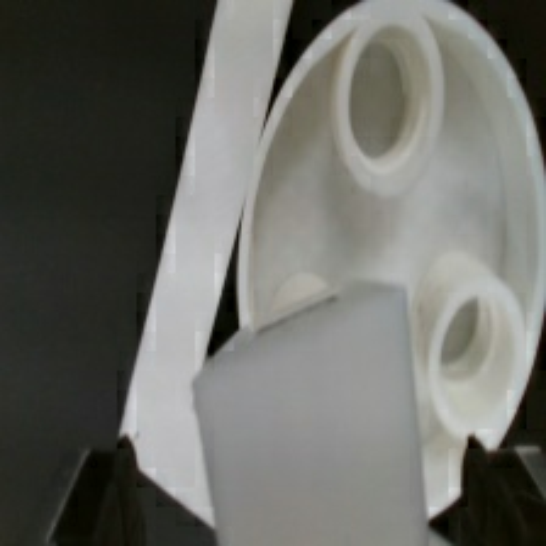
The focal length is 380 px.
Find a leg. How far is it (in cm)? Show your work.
Pixel: (330, 415)
Edges: (200, 431), (414, 412)
Size in pixels = √((414 − 200)² + (431 − 412)²) = 215 px
Real size ≈ 3.6 cm
Depth = focal length × real size / size in pixels = 380 × 3.6 / 215 = 6.4 cm
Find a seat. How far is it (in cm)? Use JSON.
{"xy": [305, 184], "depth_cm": 14.4}
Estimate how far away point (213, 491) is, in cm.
6.6
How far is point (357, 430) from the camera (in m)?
0.07
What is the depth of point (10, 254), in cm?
15.5
